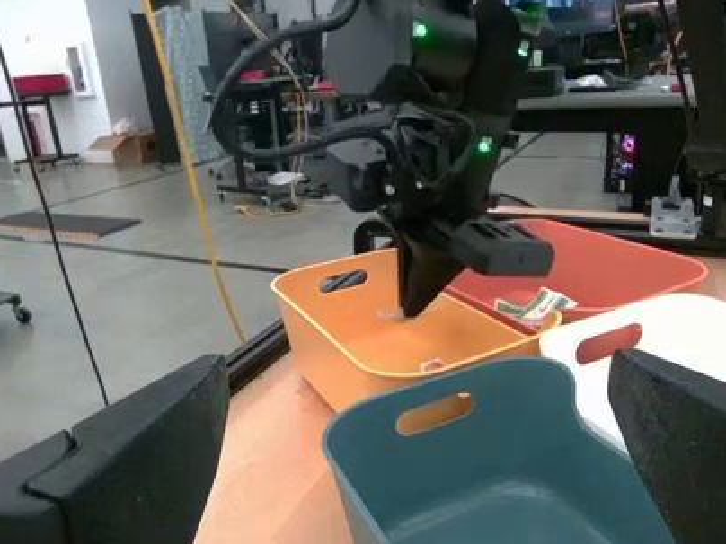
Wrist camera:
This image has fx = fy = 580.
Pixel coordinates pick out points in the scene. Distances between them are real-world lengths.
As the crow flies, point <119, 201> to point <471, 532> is 4.10 m.
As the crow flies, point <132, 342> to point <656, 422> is 2.16 m.
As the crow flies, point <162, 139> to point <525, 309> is 4.86 m.
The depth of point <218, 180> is 4.01 m.
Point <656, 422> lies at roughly 0.09 m from the camera.
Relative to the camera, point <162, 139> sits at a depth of 4.88 m.
